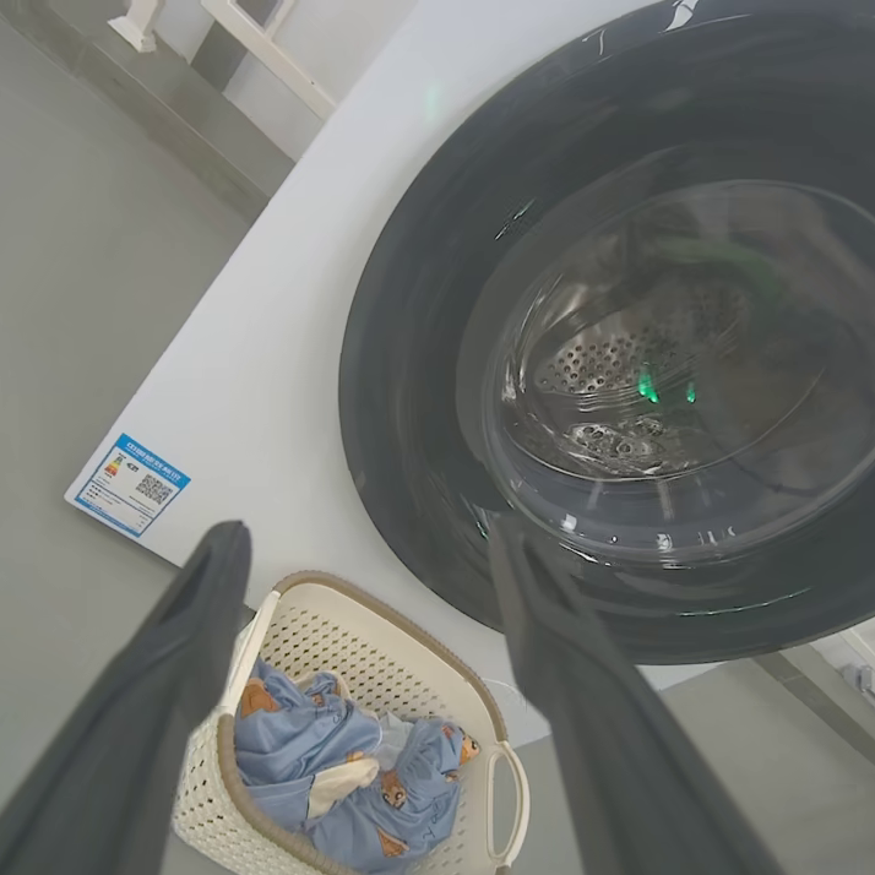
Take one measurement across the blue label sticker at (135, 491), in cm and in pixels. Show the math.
True span ≈ 6.3 cm
Endpoints: (99, 466), (162, 510)
Apparent span = sqrt((162 - 99)^2 + (510 - 466)^2) = 77 px
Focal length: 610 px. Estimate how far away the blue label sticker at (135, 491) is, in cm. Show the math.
Depth = focal length * true span / apparent span = 610 * 6.3 / 77 = 49.9 cm
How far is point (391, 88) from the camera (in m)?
0.328
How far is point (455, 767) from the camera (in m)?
0.516
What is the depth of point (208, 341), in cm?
42.0
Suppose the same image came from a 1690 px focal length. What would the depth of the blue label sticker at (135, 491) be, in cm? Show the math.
Depth = focal length * true span / apparent span = 1690 * 6.3 / 77 = 138.3 cm
